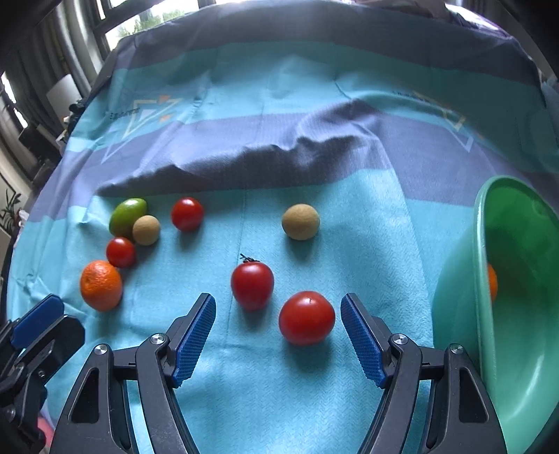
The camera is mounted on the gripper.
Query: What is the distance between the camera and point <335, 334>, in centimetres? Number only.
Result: 12
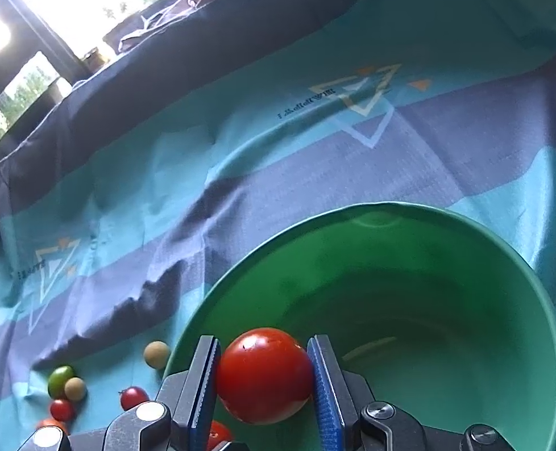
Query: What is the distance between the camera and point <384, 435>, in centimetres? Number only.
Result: 7
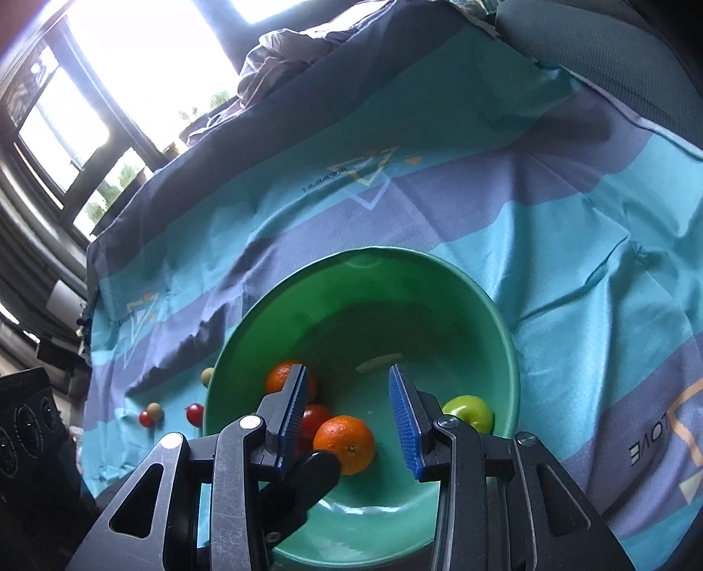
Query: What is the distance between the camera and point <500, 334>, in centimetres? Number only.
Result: 11
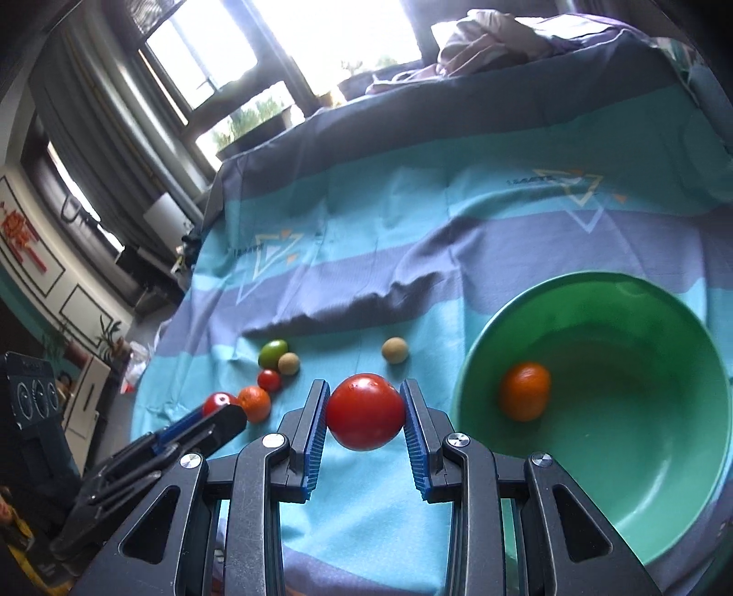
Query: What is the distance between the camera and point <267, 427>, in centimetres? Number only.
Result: 29
